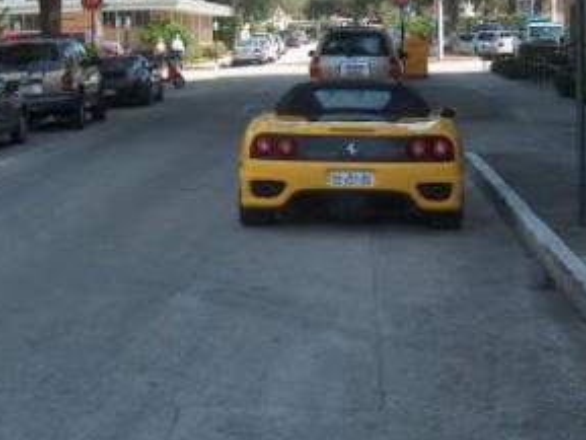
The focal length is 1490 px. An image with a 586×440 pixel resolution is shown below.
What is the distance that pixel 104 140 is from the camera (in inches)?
960

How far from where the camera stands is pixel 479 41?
73.8 metres

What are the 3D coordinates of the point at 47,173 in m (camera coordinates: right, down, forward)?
(-3.13, -0.60, 18.98)

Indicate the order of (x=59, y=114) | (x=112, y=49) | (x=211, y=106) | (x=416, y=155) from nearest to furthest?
(x=416, y=155) → (x=59, y=114) → (x=211, y=106) → (x=112, y=49)

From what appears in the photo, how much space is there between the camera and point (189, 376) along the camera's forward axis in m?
7.97

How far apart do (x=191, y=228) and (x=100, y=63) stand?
64.1 feet

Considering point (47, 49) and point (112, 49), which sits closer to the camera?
point (47, 49)

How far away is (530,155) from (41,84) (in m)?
10.9

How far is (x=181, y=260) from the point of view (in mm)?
11780

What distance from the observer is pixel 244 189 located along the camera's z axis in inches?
512

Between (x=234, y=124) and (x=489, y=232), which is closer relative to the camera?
(x=489, y=232)

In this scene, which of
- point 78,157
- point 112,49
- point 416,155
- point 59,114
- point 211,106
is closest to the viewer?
point 416,155

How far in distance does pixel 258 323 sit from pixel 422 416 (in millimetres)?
2335

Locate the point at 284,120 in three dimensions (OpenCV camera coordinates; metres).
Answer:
(-0.07, -0.88, 13.11)

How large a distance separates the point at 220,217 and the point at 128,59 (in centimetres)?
2144

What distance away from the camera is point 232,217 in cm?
1424

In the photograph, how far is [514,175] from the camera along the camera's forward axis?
1662 centimetres

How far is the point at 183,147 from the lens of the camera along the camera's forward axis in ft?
74.4

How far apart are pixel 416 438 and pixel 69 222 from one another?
26.0ft

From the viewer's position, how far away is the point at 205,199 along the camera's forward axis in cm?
1577

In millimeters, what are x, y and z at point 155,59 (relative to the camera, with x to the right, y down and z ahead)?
(-3849, -4471, 41357)

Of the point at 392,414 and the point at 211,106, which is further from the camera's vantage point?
the point at 211,106

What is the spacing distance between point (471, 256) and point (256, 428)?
5.36 m
